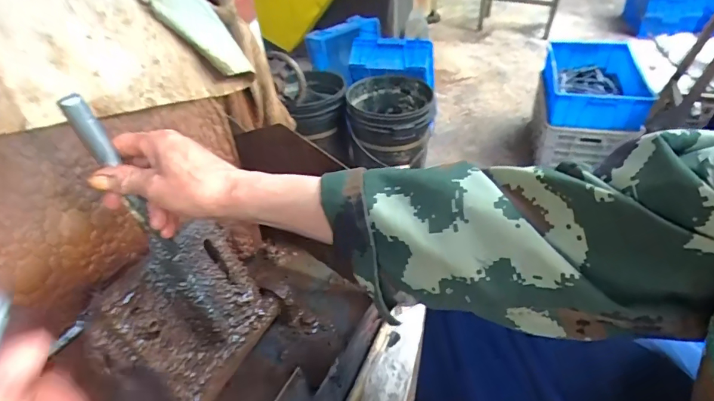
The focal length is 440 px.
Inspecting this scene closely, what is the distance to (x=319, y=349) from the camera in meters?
0.579

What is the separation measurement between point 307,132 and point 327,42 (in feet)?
1.474

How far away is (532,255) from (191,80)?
0.469 m

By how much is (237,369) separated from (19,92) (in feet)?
1.258

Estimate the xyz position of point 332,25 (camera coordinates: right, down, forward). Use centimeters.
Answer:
(-11.2, -80.9, 202.9)

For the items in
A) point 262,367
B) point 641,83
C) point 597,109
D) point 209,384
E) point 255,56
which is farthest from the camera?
point 641,83

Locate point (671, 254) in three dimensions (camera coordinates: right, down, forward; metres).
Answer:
(0.168, 0.029, 0.234)

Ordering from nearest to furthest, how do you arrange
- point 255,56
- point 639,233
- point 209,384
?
point 639,233, point 209,384, point 255,56

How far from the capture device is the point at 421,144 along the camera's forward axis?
182.3 centimetres

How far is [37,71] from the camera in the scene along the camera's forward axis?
0.420 metres

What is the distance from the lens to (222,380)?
0.529m

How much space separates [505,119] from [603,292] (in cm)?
230.7

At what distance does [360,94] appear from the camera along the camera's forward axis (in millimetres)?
1814

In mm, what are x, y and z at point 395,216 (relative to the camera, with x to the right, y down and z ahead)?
(28, 11, 315)

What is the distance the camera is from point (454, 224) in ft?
0.975

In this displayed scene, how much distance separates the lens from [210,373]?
515 mm

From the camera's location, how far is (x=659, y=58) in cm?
187.6

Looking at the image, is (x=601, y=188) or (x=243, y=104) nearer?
(x=601, y=188)

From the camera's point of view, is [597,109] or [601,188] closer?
[601,188]

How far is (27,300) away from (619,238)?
1.569 feet

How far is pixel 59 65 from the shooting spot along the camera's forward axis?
0.435 m

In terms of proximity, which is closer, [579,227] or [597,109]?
[579,227]

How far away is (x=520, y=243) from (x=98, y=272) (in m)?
0.413
